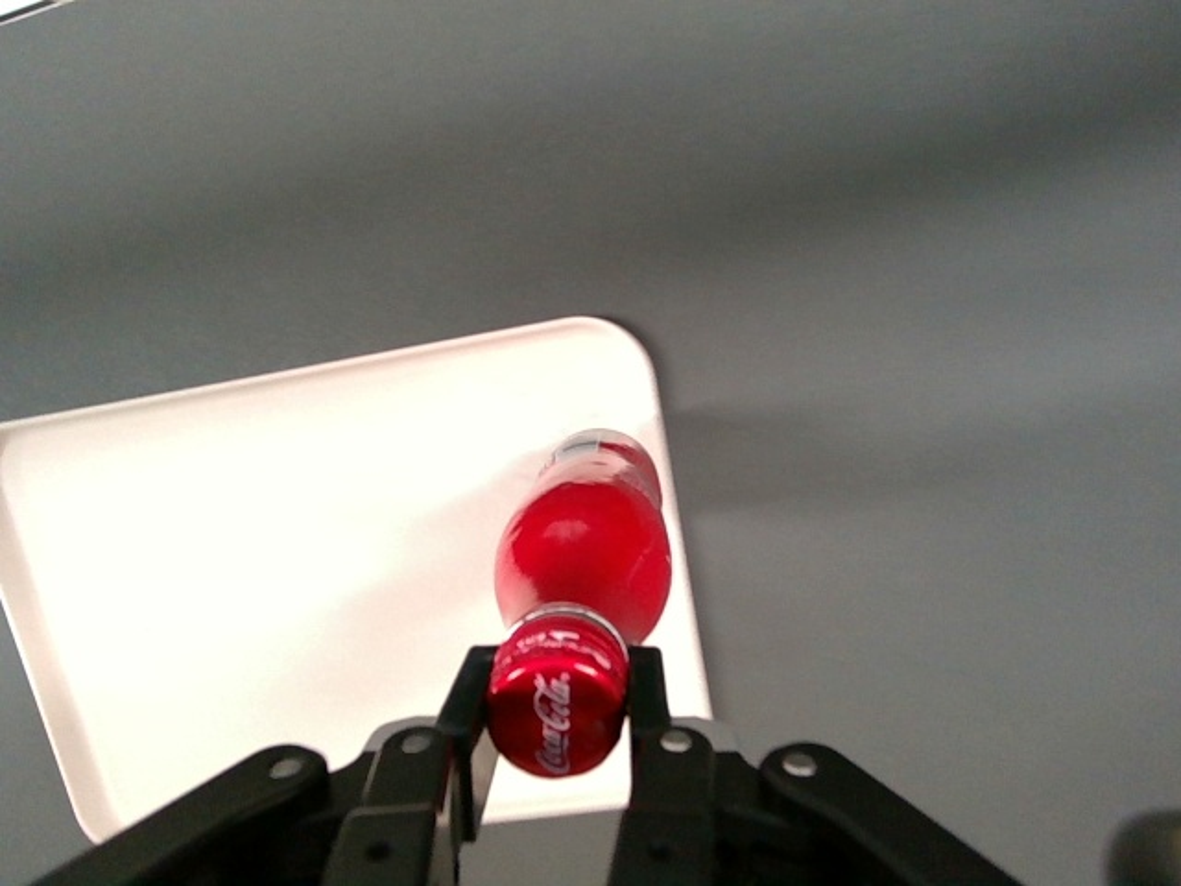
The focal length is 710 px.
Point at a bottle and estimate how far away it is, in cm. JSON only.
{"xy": [584, 562], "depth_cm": 16.5}
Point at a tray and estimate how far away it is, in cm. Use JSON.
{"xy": [248, 563], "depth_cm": 37.6}
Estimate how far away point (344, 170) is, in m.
0.338
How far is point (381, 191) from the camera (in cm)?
33.9
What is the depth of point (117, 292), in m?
0.355
